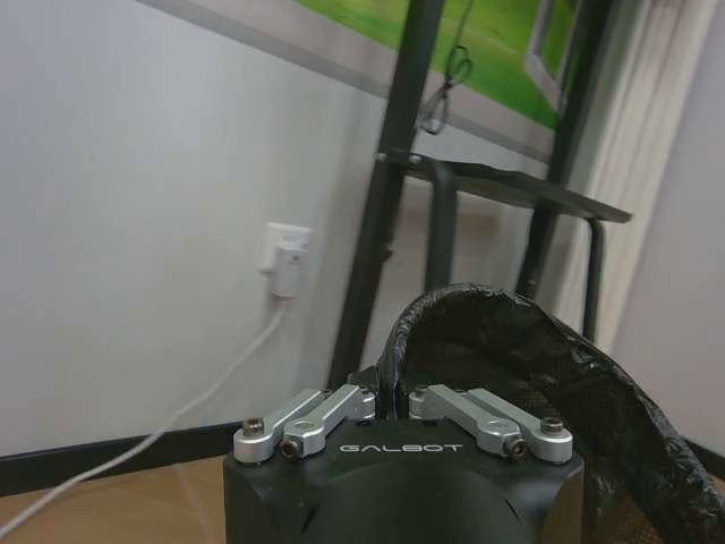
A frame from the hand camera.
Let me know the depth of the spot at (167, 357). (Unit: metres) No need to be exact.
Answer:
approx. 0.71 m
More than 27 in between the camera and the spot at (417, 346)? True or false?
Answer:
false
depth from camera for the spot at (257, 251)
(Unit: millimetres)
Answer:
approx. 752 mm
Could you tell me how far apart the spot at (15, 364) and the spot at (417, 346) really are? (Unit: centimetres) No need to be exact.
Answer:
approx. 59 cm
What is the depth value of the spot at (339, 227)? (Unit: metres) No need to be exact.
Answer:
approx. 0.84 m
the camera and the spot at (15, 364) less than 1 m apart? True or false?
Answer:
true
